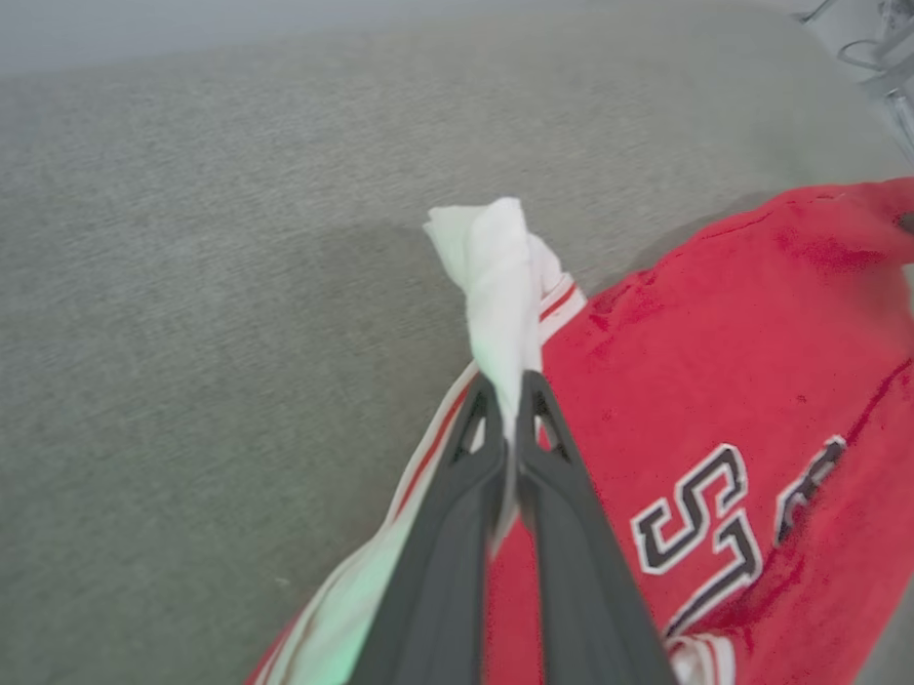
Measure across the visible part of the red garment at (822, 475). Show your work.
True size ≈ 23.1 cm
Opposite edges: (714, 223), (886, 623)
Apparent size = √((886 − 714)² + (623 − 223)²) = 435 px
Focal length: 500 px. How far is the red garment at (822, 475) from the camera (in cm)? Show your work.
Distance from the camera = focal length × true size ÷ apparent size = 500 × 23.1 ÷ 435 = 26.6 cm
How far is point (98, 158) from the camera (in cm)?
19.7
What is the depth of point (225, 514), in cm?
16.2
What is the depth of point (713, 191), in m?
0.34
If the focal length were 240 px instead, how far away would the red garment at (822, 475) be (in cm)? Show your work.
Distance from the camera = focal length × true size ÷ apparent size = 240 × 23.1 ÷ 435 = 12.7 cm
